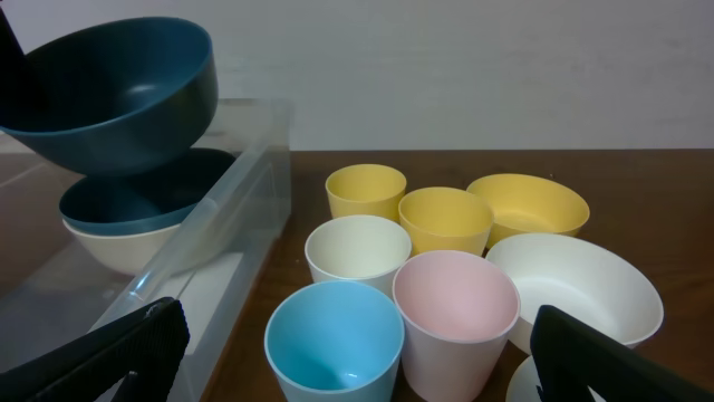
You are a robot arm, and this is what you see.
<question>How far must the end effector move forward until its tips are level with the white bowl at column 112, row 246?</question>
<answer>188 mm</answer>
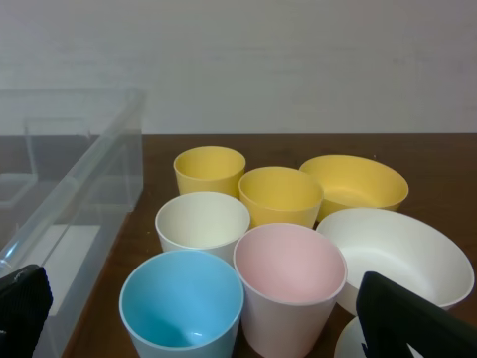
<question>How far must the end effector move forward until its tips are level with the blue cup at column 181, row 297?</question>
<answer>115 mm</answer>
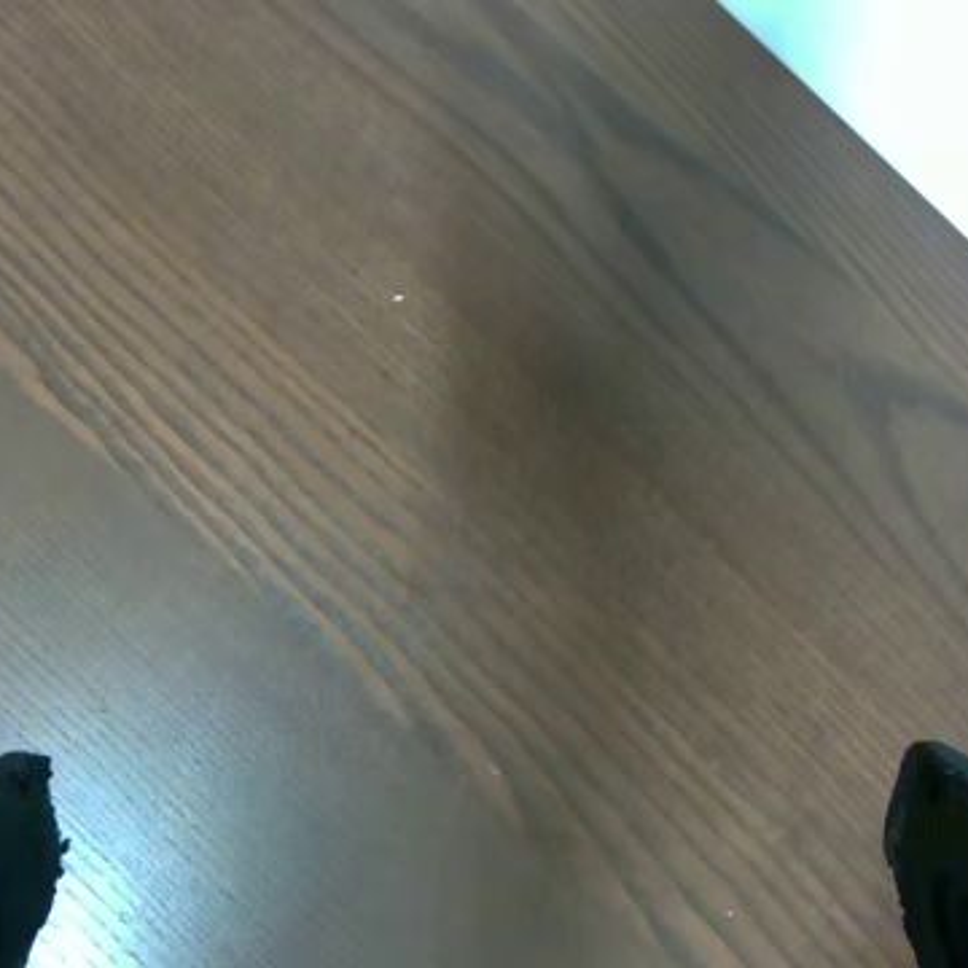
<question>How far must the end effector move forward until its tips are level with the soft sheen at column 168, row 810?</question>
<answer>169 mm</answer>
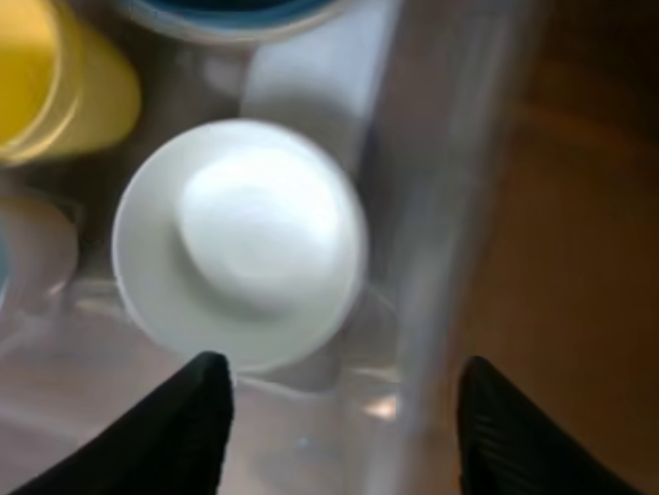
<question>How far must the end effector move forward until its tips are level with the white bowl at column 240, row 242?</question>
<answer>180 mm</answer>
